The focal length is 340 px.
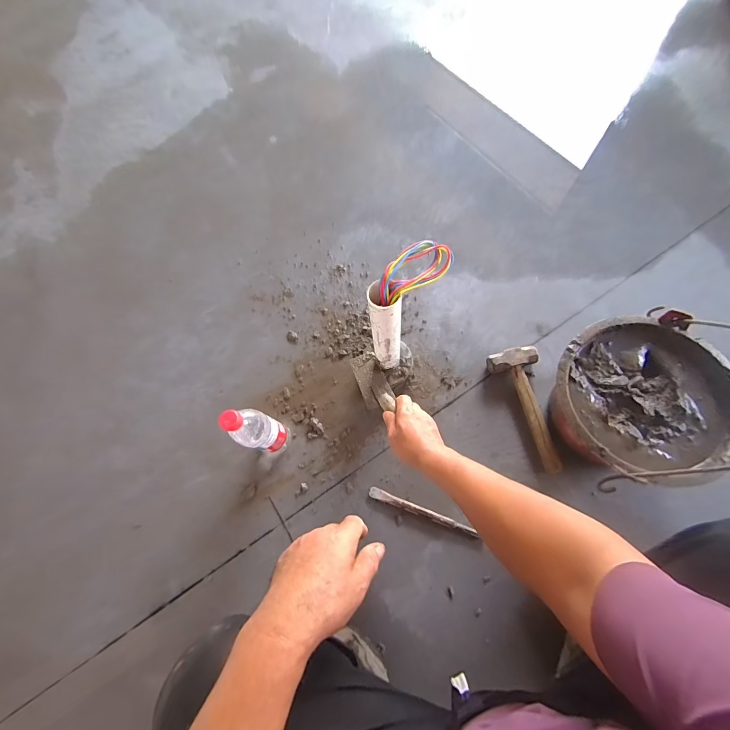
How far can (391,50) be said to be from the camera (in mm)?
1167

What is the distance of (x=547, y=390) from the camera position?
0.71 metres

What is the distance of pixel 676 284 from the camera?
79.2 cm

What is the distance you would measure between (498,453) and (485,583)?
23.2 cm

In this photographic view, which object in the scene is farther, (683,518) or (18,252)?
(18,252)

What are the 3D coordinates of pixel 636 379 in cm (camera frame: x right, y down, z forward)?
(47.3, 2.6, 59.3)

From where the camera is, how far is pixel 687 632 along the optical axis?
0.732 feet

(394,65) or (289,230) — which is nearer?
(289,230)

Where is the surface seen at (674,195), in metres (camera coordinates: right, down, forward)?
(0.757, -0.413, 0.831)

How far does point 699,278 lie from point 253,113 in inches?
52.71

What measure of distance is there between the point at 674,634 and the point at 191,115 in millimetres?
1564

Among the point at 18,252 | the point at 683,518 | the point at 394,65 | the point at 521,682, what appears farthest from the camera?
the point at 394,65

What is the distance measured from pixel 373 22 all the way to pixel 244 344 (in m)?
1.27

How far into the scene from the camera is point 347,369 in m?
0.77

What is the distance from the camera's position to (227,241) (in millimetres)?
924

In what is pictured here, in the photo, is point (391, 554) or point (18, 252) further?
point (18, 252)

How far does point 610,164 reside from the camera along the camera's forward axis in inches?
36.52

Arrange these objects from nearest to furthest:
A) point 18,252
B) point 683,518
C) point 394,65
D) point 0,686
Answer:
point 683,518 < point 0,686 < point 18,252 < point 394,65

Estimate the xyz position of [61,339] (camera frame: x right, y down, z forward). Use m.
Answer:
(-0.749, -0.062, 0.839)

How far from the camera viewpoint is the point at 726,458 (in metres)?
0.52

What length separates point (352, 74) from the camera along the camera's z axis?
1123mm

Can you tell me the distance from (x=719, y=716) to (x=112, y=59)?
1963 mm

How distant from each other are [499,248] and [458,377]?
1.191 feet
